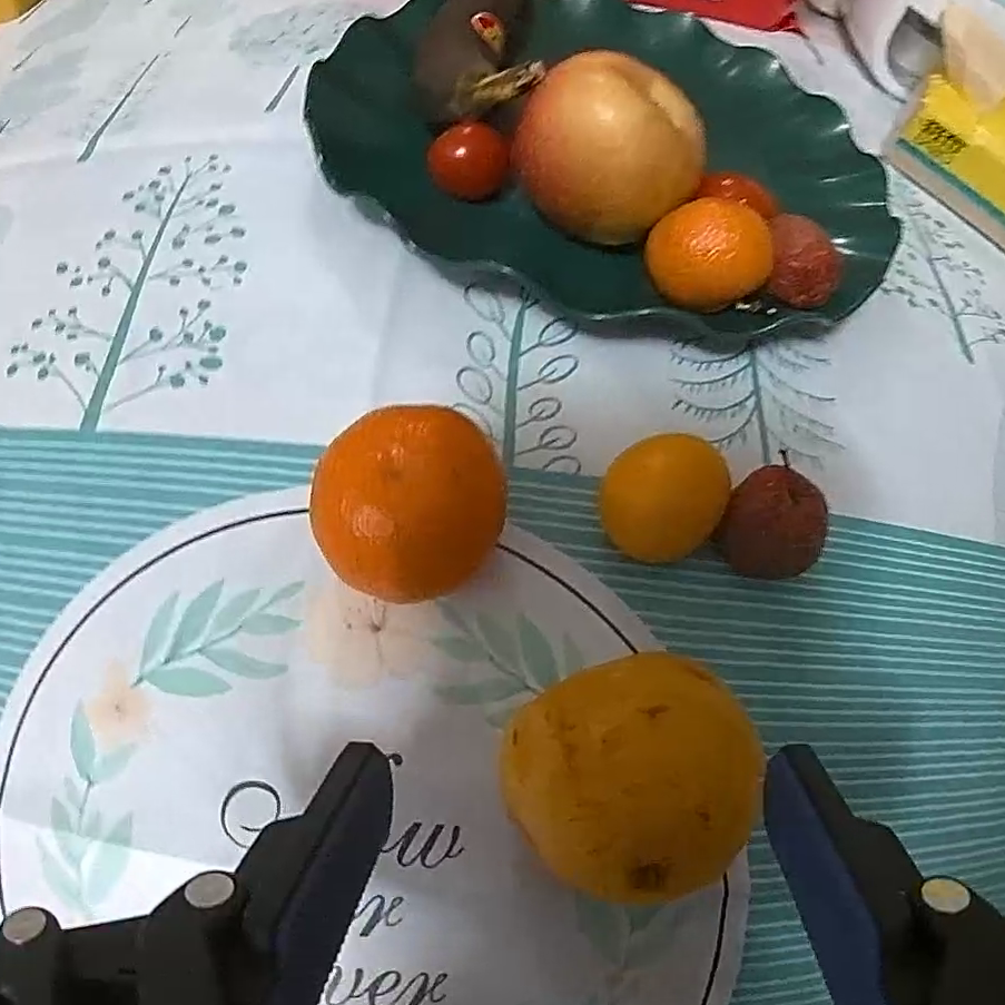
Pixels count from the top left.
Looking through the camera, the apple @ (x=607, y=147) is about 7 inches away.
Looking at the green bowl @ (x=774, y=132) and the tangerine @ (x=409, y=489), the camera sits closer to the tangerine.
